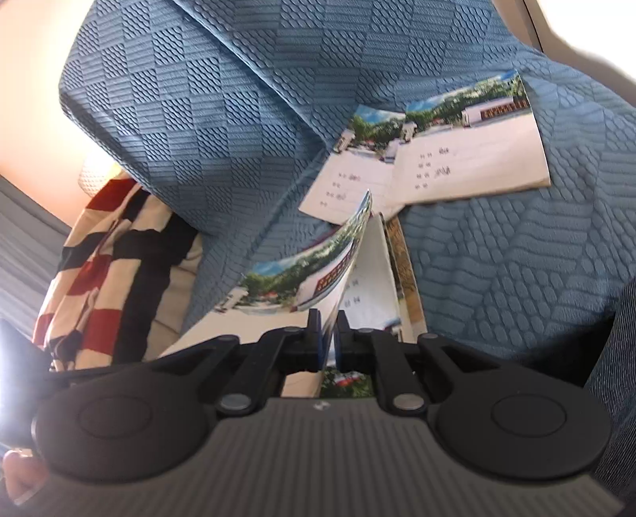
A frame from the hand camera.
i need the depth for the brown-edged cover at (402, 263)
~25.9 cm

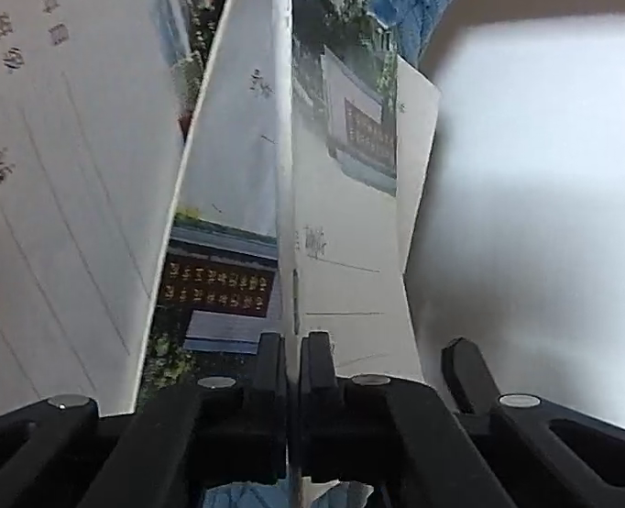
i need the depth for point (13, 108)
~15.5 cm

